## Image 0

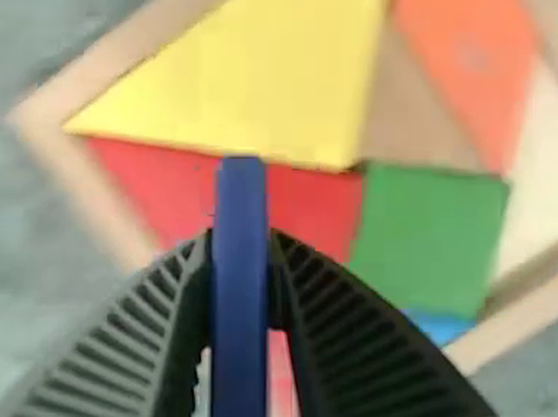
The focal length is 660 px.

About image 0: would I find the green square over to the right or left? Right.
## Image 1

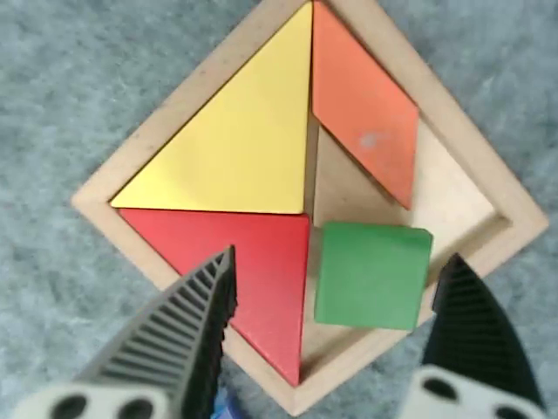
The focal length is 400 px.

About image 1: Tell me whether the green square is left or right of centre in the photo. Right.
